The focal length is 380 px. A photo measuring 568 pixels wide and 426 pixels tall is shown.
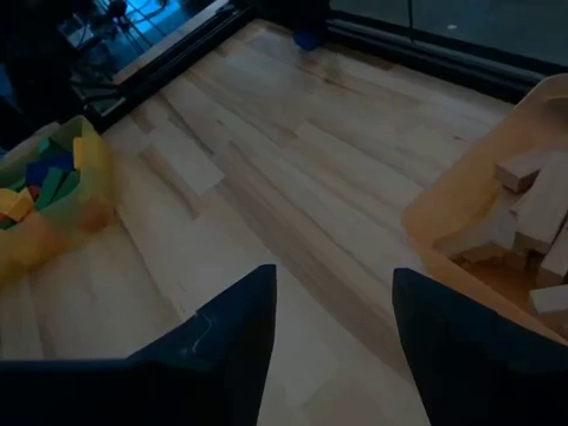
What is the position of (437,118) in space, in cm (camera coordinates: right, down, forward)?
(16.1, -9.9, 39.7)

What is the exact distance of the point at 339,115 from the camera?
1.509 feet

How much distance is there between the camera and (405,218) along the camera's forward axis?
0.26m

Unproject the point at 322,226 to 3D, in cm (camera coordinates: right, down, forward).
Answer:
(3.8, 1.3, 37.3)

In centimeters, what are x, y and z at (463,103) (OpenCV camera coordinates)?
(18.9, -11.5, 39.5)

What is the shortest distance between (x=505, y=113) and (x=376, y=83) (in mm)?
158

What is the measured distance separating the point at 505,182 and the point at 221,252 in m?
0.27

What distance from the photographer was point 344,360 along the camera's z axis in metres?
0.29

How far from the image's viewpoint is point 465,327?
2.68 inches

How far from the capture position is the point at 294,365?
303 millimetres

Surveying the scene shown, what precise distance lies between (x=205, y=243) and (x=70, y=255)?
8.04 inches

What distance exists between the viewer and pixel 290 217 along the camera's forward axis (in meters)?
0.40

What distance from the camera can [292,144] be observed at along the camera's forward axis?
461 mm

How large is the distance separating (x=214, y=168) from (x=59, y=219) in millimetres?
194

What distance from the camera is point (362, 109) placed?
0.45m

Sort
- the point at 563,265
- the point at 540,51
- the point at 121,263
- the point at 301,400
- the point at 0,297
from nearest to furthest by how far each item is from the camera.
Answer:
the point at 563,265
the point at 301,400
the point at 121,263
the point at 0,297
the point at 540,51

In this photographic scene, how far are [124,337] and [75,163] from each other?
10.78 inches

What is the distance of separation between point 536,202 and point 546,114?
10.7cm

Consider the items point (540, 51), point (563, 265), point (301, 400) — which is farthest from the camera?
point (540, 51)

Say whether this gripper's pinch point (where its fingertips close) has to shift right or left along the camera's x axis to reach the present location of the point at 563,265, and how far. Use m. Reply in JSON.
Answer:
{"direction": "right", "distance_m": 0.159}

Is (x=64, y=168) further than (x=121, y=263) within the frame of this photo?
Yes

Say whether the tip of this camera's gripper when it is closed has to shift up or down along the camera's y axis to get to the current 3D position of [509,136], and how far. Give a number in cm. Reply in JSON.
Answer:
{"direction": "up", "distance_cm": 8.1}

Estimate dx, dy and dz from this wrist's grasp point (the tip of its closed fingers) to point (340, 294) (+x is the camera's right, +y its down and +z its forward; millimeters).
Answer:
(32, 49, 215)

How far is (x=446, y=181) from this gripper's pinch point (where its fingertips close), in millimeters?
202

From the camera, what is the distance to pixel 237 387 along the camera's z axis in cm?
6.8

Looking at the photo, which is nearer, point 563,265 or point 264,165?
point 563,265

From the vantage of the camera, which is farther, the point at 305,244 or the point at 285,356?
the point at 305,244
